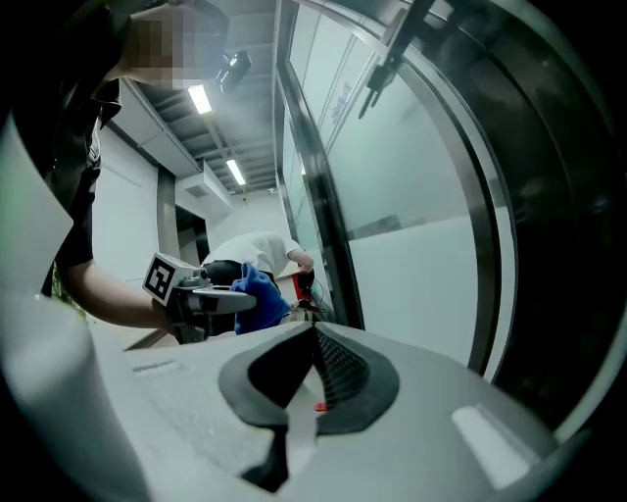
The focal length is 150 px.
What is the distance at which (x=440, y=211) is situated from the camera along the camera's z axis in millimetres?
251

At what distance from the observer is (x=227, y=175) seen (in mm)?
3543

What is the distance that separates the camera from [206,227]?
4242 millimetres

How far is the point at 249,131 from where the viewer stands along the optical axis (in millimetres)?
2376

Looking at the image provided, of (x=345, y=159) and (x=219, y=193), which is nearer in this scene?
(x=345, y=159)

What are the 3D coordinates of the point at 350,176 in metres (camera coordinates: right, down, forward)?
(0.145, -0.295, 0.562)

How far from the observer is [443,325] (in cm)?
27.1

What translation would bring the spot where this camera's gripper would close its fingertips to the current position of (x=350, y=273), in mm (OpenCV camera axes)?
(186, 70, 624)

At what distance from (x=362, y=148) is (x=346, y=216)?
306 mm

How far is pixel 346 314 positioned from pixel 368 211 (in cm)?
61.9

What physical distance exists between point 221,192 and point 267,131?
2209 millimetres

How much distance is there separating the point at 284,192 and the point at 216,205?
95.98 inches

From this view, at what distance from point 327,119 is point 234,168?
338.0cm

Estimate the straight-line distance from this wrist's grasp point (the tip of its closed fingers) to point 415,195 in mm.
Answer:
365

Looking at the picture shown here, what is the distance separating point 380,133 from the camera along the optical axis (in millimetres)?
340

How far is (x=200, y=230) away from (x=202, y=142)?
9.793 feet

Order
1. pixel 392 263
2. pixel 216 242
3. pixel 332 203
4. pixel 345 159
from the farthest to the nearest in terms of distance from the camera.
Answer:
pixel 216 242 → pixel 332 203 → pixel 345 159 → pixel 392 263

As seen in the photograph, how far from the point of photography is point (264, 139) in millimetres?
2688

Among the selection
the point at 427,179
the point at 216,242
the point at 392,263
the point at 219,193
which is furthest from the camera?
the point at 216,242

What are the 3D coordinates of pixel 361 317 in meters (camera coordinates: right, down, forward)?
(0.241, 0.357, 0.712)

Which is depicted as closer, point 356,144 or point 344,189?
point 356,144

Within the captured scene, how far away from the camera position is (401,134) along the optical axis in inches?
11.02

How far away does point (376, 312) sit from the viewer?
0.575 metres

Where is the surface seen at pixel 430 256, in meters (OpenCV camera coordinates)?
(0.275, 0.018, 0.298)

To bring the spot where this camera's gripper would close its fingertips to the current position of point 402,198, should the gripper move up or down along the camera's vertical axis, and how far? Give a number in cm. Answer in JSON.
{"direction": "up", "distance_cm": 18.6}

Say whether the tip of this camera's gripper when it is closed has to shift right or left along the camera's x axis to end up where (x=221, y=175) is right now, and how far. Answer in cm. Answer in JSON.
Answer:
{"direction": "left", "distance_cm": 254.1}

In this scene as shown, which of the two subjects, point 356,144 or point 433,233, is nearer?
point 433,233
